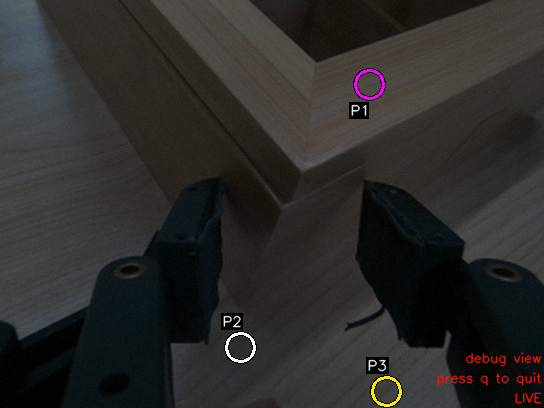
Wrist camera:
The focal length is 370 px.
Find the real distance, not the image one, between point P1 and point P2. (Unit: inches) 4.0
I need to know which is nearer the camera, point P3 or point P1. point P1
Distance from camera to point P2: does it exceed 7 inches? no
